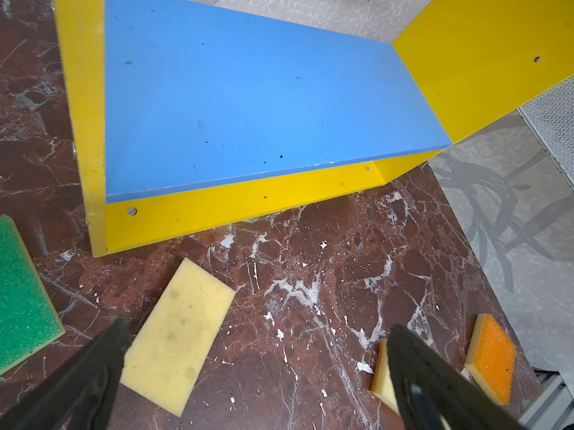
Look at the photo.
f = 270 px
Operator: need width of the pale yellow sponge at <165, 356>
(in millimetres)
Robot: 67 mm or so.
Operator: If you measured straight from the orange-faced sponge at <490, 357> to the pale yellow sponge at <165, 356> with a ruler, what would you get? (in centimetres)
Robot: About 52.2 cm.
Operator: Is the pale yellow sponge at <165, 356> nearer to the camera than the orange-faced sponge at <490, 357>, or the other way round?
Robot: The pale yellow sponge, by the look of it.
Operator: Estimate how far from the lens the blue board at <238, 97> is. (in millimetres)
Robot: It's about 268 mm away.
